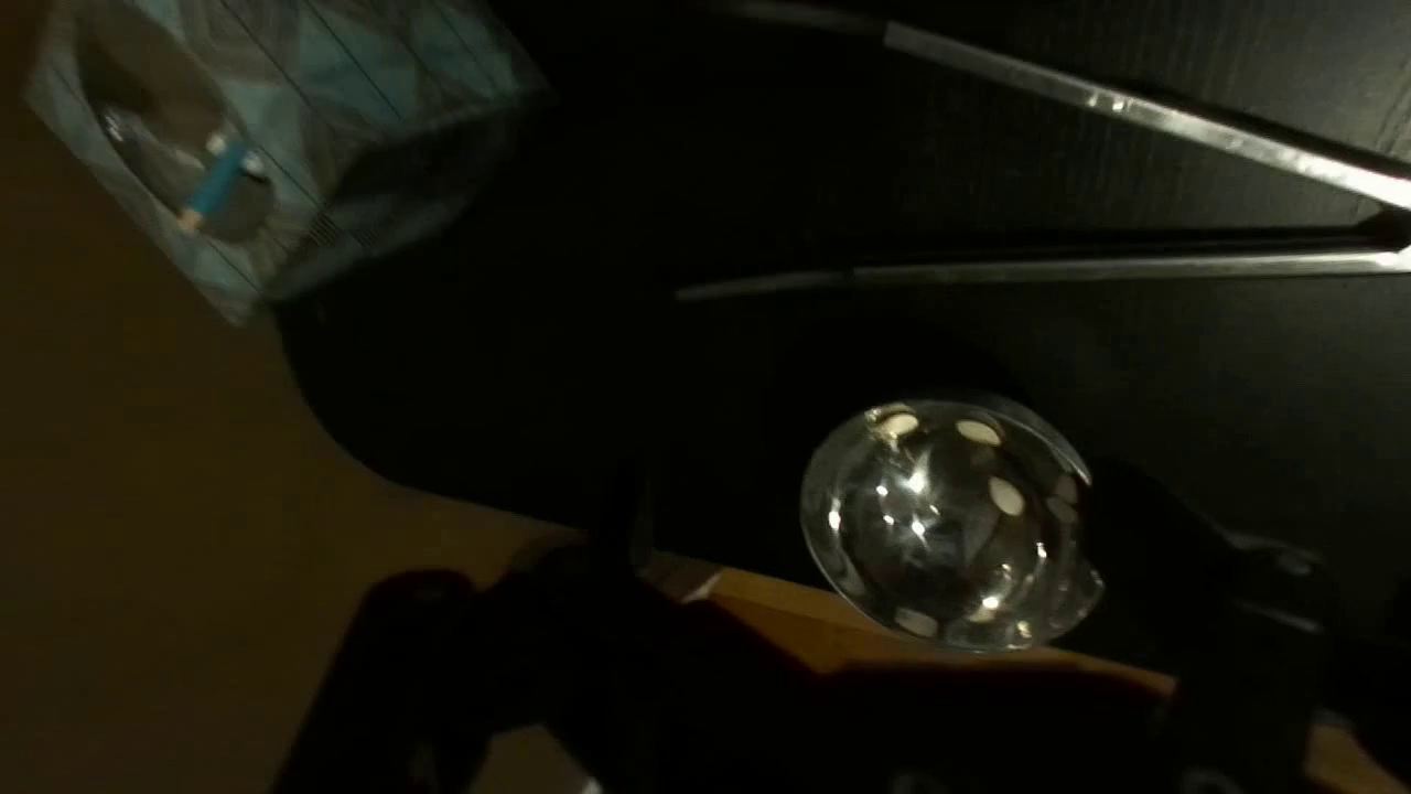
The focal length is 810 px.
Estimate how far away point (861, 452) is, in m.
0.350
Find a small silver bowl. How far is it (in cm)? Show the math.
Location: (948, 483)
Endpoints: (934, 398), (963, 650)
Apparent span = sqrt((963 - 934)^2 + (650 - 398)^2) = 254 px
Physical span ≈ 10.7 cm
Depth = focal length * physical span / apparent span = 810 * 10.7 / 254 = 34.1 cm
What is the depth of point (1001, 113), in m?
0.303
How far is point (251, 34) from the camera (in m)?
0.260
